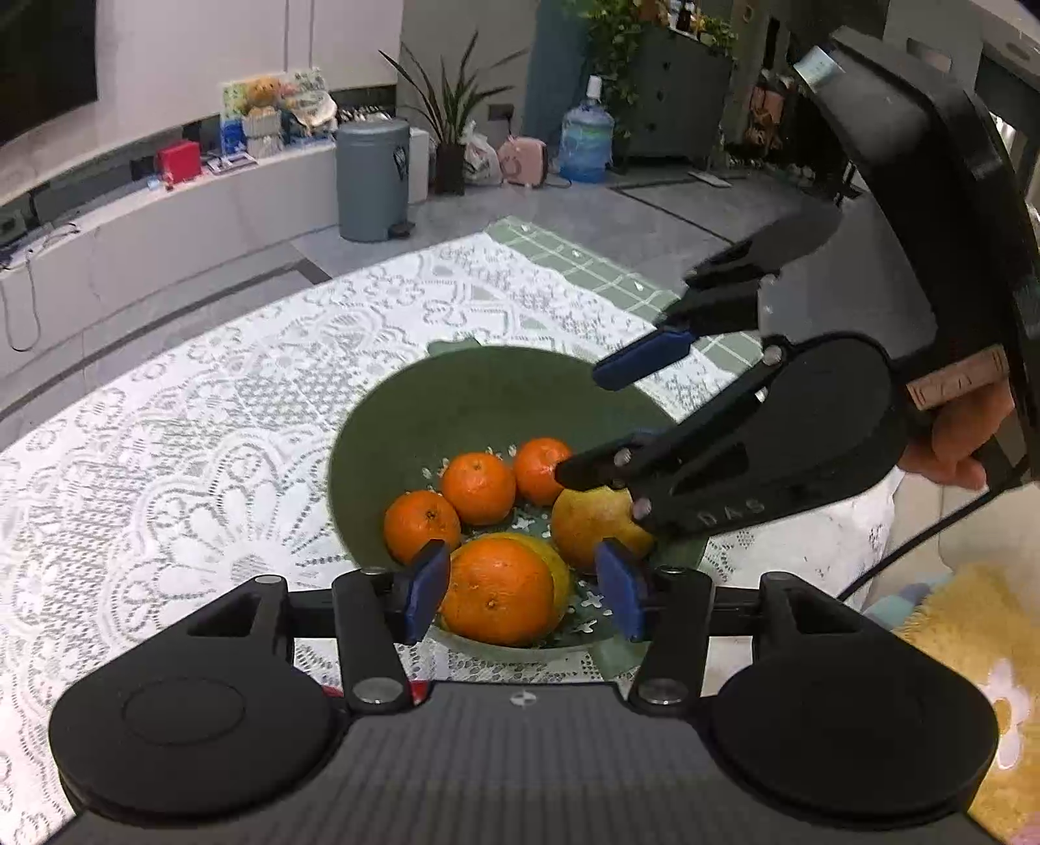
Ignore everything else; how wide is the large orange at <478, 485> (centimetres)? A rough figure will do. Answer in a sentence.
The estimated width of the large orange at <478, 485> is 5 cm.
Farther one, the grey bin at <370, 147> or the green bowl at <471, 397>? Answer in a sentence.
Given the grey bin at <370, 147> and the green bowl at <471, 397>, the farther one from the lens is the grey bin.
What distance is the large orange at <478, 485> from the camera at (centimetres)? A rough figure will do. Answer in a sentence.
Seen from the camera, the large orange at <478, 485> lies at a depth of 29 cm.
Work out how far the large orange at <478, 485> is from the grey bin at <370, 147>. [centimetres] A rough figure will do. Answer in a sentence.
From the large orange at <478, 485> to the grey bin at <370, 147> it is 142 cm.
